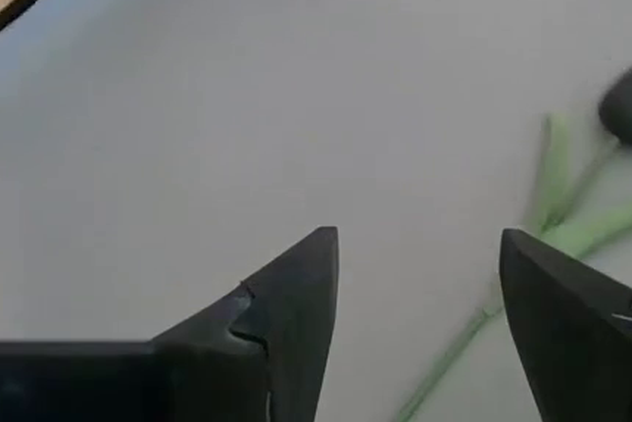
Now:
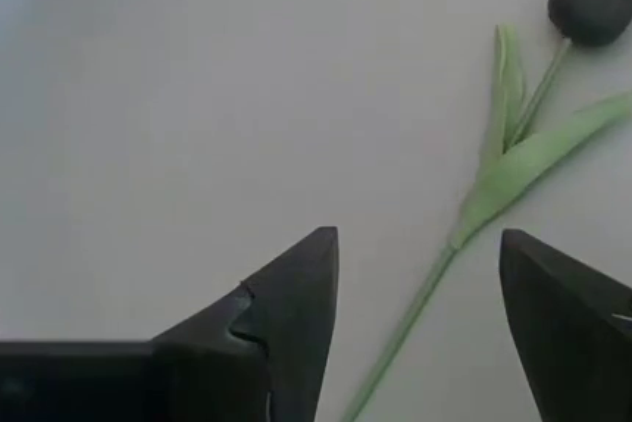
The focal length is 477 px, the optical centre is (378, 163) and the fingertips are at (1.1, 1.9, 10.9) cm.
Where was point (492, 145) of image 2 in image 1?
[531, 224]
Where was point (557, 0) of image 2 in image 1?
[608, 105]
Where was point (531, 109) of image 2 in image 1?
[570, 199]
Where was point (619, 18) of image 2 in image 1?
out of view
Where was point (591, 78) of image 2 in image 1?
[631, 178]
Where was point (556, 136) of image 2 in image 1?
[595, 224]
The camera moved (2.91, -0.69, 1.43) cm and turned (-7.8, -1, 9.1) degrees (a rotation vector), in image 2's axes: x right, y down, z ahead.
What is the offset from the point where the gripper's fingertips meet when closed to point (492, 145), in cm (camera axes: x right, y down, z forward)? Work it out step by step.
In image 1: (531, 224)
Lens distortion: small
Corrected for the turn = (531, 224) rotated by (7.8, 1, -9.1) degrees = (542, 134)
Shift in x = 542 − 492 = 50 px
Pixels from centre = 542 − 378 = 164 px
Depth = (focal length × move right − pixels from centre × move ahead) ÷ shift = (477 × 2.91 − 164 × 1.43) ÷ 50 = (1388.07 − 234.52) ÷ 50 = 1153.55 ÷ 50 = 23.1 cm
Right of the camera = (x − centre x) × depth ÷ focal length = (492 − 378) × 23.1 ÷ 477 = 5.5 cm
Down from the camera = (y − centre y) × depth ÷ focal length = (145 − 163) × 23.1 ÷ 477 = -0.9 cm
From the fingertips = (right, down, depth) − fingertips = (5.5, -0.9, 23.1) − (1.1, 1.9, 10.9) = (4.4, -2.8, 12.2) cm
Between the fingers? no
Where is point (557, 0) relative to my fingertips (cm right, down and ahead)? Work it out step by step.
In image 1: (608, 105)
Lens distortion: small
Corrected for the turn = (608, 105) rotated by (7.8, 1, -9.1) degrees = (608, -1)
Shift in x = 608 − 557 = 51 px
Pixels from centre = 608 − 378 = 230 px
Depth = (focal length × move right − pixels from centre × move ahead) ÷ shift = (477 × 2.91 − 230 × 1.43) ÷ 51 = (1388.07 − 328.9) ÷ 51 = 1059.17 ÷ 51 = 20.8 cm
Right of the camera = (x − centre x) × depth ÷ focal length = (557 − 378) × 20.8 ÷ 477 = 7.8 cm
Down from the camera = (y − centre y) × depth ÷ focal length = (0 − 163) × 20.8 ÷ 477 = -7.1 cm
From the fingertips = (right, down, depth) − fingertips = (7.8, -7.1, 20.8) − (1.1, 1.9, 10.9) = (6.7, -9.0, 9.9) cm
Between the fingers? no
